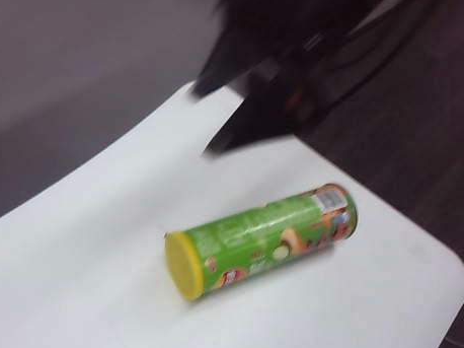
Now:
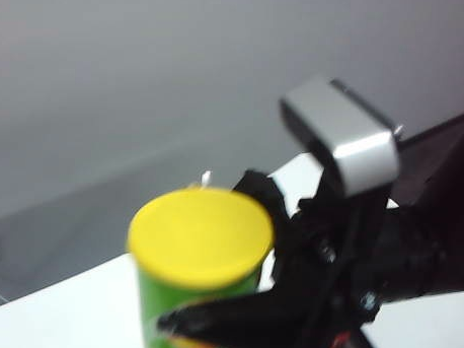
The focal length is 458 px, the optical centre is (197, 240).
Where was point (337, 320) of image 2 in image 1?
moved
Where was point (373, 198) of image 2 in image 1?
moved
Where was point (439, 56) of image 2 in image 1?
out of view
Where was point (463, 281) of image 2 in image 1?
moved
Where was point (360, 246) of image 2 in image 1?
moved
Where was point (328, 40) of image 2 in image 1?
out of view
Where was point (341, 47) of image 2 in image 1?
out of view
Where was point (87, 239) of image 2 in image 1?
out of view
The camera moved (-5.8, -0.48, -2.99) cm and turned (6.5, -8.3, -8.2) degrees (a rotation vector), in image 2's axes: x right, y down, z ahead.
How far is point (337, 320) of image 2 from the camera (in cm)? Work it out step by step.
Same point in image 1: it moved, so can't triangulate
Depth by eye ~ 21.0 cm
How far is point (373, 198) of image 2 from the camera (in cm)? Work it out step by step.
Same point in image 1: it moved, so can't triangulate
Depth by eye ~ 20.7 cm
